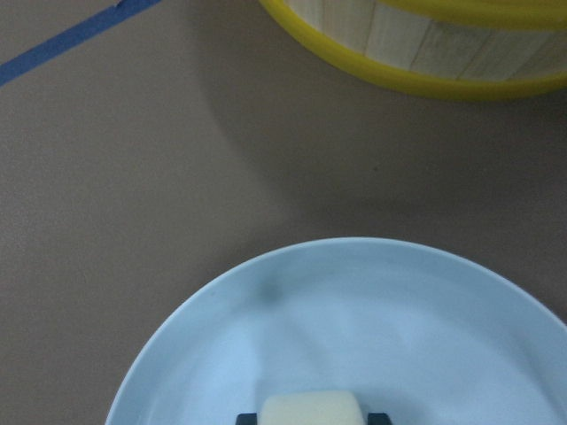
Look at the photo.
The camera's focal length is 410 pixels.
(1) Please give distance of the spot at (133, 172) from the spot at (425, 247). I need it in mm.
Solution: Estimated: 124 millimetres.
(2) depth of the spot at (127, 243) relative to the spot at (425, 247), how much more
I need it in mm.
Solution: 31 millimetres more distance.
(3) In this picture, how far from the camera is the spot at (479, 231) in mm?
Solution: About 162 millimetres from the camera.
